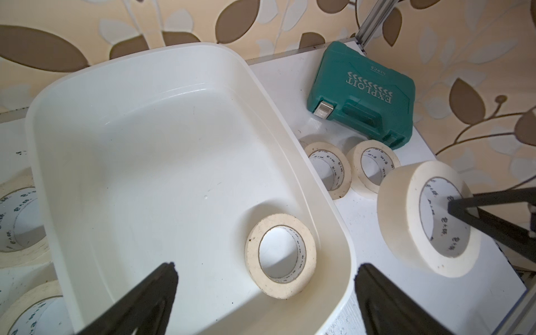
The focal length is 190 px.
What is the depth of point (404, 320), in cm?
6.3
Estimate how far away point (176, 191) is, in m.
0.328
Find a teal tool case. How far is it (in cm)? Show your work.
Position in the image: (369, 94)
Endpoints: (316, 73), (412, 115)
Apparent size = sqrt((412 - 316)^2 + (115 - 73)^2) = 105 px
True size: about 23.7 cm
Distance from the camera = focal length * true size / apparent size = 190 * 23.7 / 105 = 42.9 cm
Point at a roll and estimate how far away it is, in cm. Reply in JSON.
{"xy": [421, 240], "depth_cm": 18.2}
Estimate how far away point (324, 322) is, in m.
0.228
